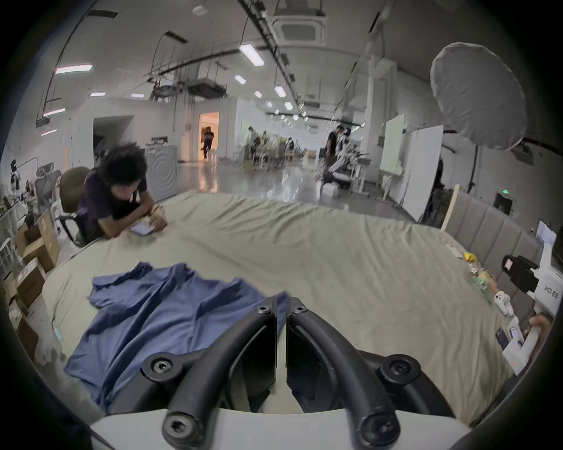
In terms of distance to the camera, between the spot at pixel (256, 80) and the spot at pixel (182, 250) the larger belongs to the spot at pixel (256, 80).
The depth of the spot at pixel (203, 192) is 106.7 centimetres.
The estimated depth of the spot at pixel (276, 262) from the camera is 49.3 centimetres.
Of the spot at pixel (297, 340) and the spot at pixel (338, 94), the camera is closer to the spot at pixel (297, 340).
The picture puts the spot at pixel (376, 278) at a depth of 45.0 centimetres.
